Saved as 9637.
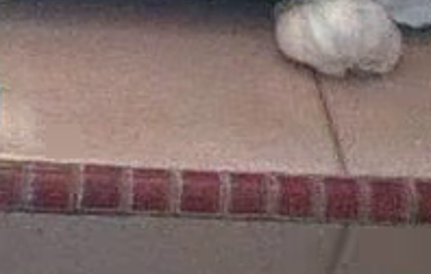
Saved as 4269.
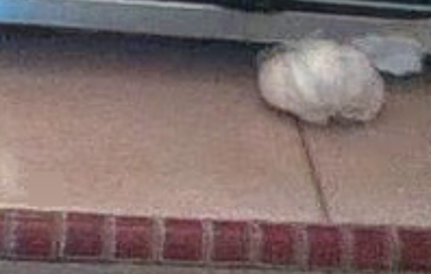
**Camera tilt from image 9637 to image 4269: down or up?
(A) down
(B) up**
B

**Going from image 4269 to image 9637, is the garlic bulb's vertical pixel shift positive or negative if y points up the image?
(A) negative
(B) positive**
B

